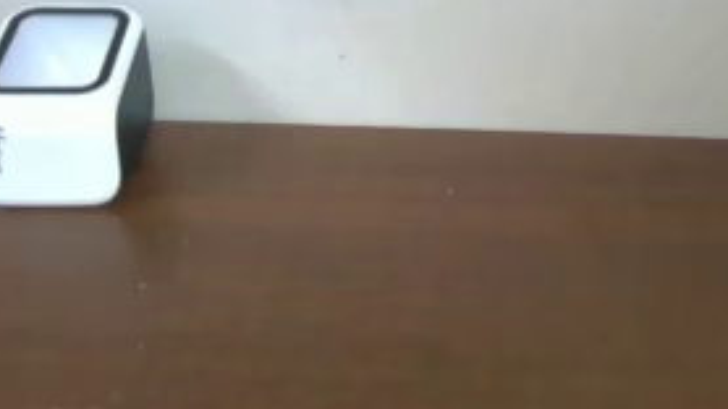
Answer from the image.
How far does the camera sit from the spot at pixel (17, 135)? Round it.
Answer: 20 in from the camera.
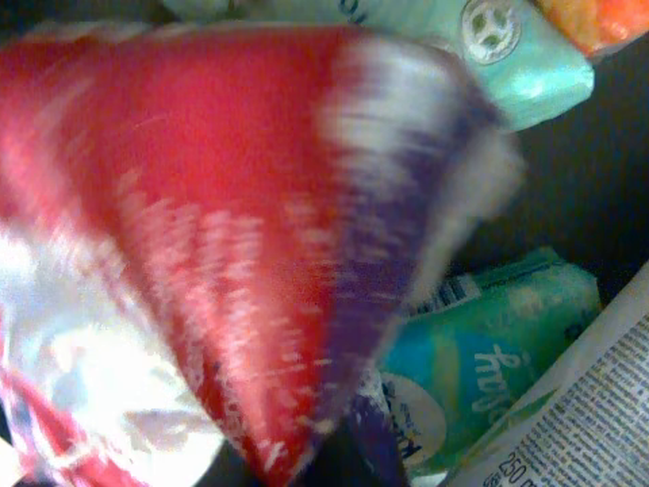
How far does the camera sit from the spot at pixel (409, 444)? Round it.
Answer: 5 in from the camera.
